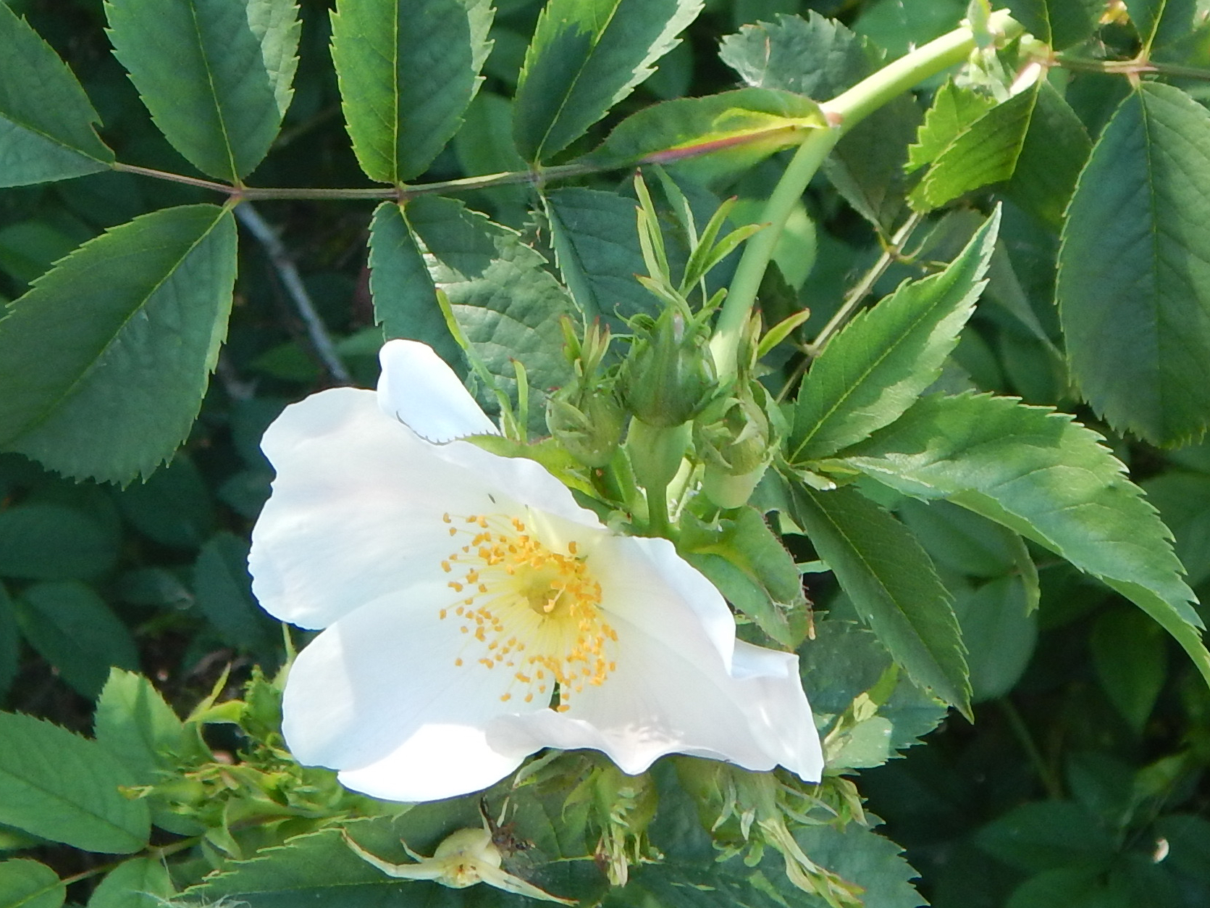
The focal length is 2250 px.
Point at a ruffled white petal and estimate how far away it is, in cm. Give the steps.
Position in the image: (398, 701)
Edges: (299, 654), (522, 756)
Span in pixels = √((522 − 299)² + (756 − 654)²) = 245 px
Physical span ≈ 2.0 cm
Depth = focal length × physical span / span in pixels = 2250 × 2.0 / 245 = 18.4 cm
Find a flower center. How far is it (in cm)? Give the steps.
Position in the image: (528, 608)
Edges: (447, 513), (590, 686)
Span in pixels = √((590 − 447)² + (686 − 513)²) = 224 px
Physical span ≈ 1.9 cm
Depth = focal length × physical span / span in pixels = 2250 × 1.9 / 224 = 19.1 cm
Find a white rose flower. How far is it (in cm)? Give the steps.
Position in the image: (486, 606)
Edges: (269, 499), (816, 777)
Span in pixels = √((816 − 269)² + (777 − 499)²) = 614 px
Physical span ≈ 5.1 cm
Depth = focal length × physical span / span in pixels = 2250 × 5.1 / 614 = 18.7 cm
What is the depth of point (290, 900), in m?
0.188
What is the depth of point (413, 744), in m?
0.184
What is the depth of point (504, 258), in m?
0.199
